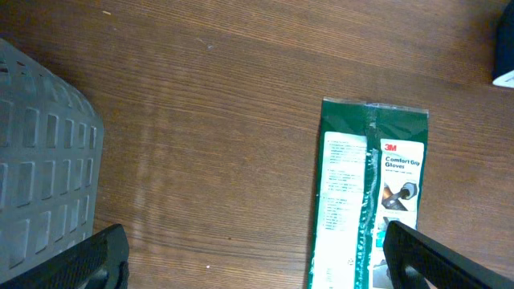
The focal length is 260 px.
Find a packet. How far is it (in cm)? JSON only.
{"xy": [373, 135], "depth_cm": 32.7}
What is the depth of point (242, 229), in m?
0.316
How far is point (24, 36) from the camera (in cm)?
30.3
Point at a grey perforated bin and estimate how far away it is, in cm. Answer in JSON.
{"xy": [50, 121], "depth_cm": 19.8}
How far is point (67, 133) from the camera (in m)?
0.223
